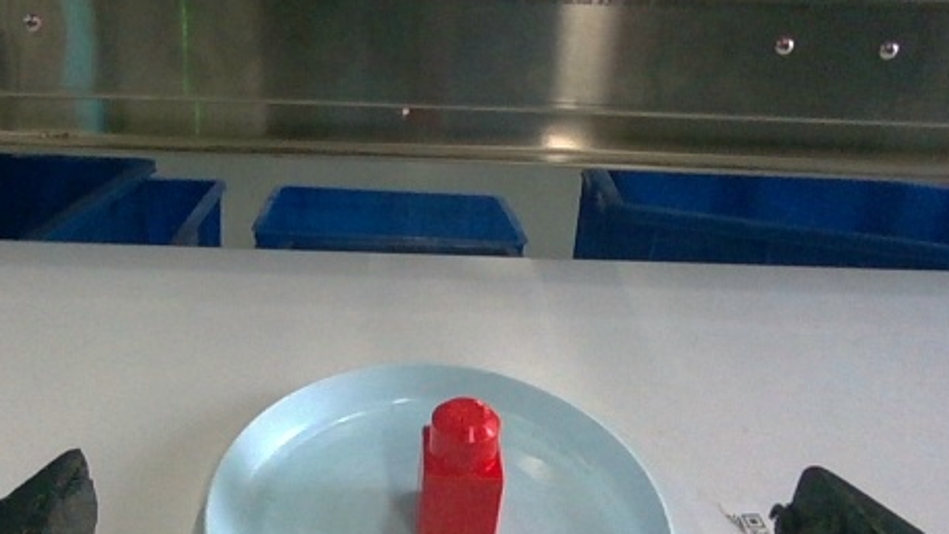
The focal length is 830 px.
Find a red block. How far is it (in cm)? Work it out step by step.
Position in the image: (462, 476)
Endpoints: (420, 469), (503, 474)
Size in the image = √((503 − 420)² + (474 − 469)²) = 83 px
Real size ≈ 3.2 cm
Distance = focal length × real size ÷ size in the image = 830 × 3.2 ÷ 83 = 32.0 cm
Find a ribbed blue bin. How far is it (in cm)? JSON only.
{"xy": [636, 215], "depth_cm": 76.4}
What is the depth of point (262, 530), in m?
0.338
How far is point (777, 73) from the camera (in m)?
0.447
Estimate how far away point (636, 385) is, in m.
0.436
